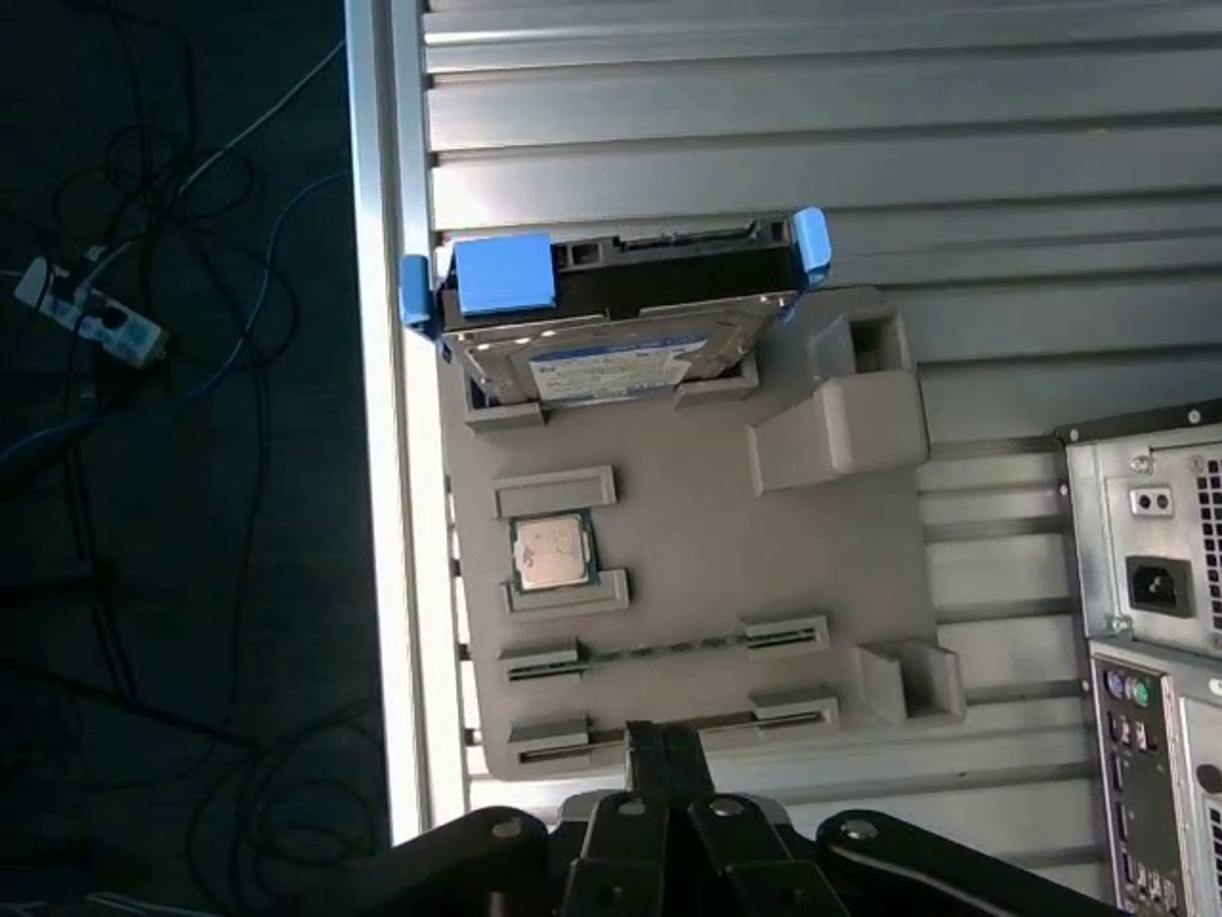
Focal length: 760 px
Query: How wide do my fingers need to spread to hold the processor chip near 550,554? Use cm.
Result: Approx. 3.8 cm
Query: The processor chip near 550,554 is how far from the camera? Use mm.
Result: Approx. 341 mm
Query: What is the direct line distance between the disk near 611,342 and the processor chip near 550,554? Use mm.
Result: Approx. 135 mm
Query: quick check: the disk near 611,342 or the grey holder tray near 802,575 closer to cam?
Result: The disk
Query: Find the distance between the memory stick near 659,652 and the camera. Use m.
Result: Approx. 0.341 m
